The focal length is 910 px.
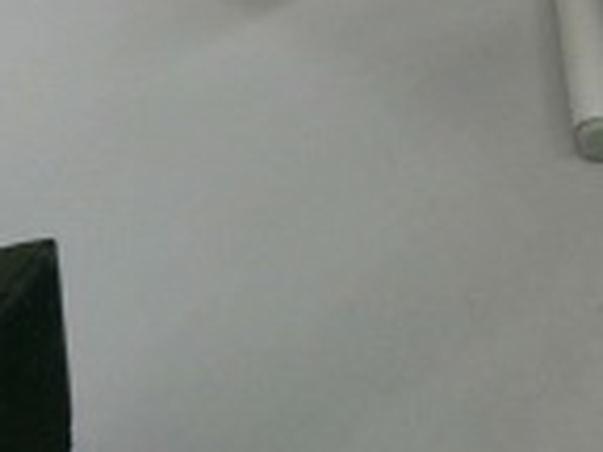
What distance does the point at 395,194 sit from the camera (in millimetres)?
225

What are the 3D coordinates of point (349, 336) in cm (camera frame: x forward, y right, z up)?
(19.5, 1.0, -2.4)

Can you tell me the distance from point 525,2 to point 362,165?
0.286ft

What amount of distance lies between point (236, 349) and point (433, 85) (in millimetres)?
101

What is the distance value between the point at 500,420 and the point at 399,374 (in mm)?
22

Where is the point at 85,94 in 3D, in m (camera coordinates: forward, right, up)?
(0.269, -0.063, 0.039)

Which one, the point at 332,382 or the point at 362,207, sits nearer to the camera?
the point at 332,382

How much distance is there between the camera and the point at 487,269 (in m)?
0.204

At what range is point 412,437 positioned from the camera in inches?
6.93

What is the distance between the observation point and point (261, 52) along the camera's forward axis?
0.274 m

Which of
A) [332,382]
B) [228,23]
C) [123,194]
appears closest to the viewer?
[332,382]

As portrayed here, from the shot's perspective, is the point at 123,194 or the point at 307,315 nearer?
the point at 307,315

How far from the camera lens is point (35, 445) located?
9.0 centimetres

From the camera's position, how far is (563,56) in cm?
25.6

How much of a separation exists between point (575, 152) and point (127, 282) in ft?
0.378

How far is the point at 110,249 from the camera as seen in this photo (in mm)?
222

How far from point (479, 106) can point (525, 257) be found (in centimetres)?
5.6

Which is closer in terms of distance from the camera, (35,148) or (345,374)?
(345,374)

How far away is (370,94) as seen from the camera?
25.4 centimetres

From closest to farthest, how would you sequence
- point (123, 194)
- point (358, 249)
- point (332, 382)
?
1. point (332, 382)
2. point (358, 249)
3. point (123, 194)

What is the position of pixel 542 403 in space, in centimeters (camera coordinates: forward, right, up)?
(17.8, 4.7, -3.5)

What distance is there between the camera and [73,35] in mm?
294

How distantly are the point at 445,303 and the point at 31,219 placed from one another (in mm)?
108
